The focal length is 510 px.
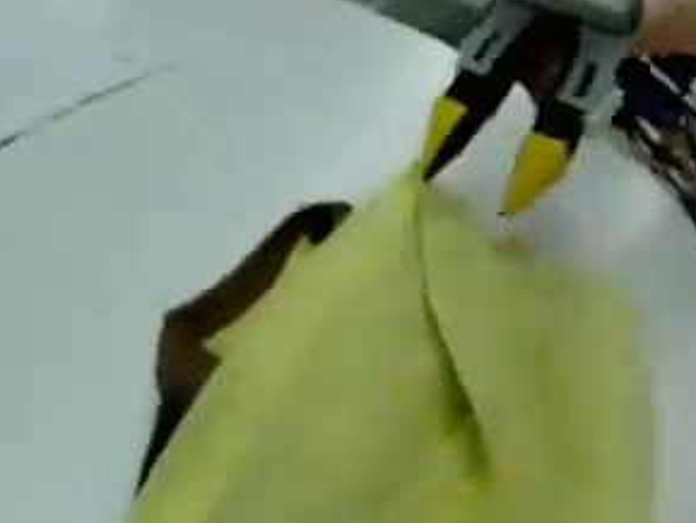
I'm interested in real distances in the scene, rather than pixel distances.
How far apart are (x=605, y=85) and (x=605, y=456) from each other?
0.185m

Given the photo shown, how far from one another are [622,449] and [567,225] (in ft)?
0.778

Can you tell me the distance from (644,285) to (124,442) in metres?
0.405

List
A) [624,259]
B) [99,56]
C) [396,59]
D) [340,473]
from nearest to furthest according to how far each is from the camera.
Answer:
1. [340,473]
2. [99,56]
3. [624,259]
4. [396,59]

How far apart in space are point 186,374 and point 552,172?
7.56 inches

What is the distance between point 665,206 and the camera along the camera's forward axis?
592mm

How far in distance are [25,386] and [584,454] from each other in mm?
232

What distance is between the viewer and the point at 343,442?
165 millimetres

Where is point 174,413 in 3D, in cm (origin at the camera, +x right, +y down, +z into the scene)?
(-5.6, 4.7, 15.1)

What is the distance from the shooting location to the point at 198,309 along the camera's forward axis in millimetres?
189

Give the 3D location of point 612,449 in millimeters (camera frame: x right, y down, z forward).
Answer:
(125, 84, 205)

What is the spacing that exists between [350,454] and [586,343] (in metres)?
0.160

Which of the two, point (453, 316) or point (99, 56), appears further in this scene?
point (99, 56)

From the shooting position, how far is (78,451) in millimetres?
149

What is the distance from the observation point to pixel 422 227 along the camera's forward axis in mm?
279

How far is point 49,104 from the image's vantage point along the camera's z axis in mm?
295

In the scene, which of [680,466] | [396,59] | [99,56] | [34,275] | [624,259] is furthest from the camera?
[396,59]

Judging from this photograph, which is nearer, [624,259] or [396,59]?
[624,259]

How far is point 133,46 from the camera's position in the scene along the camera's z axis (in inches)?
15.52

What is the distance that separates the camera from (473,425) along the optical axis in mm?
190

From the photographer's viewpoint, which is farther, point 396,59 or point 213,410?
point 396,59

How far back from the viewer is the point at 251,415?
0.534 feet

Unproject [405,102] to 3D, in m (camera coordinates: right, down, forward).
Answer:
(0.053, -0.153, 0.471)
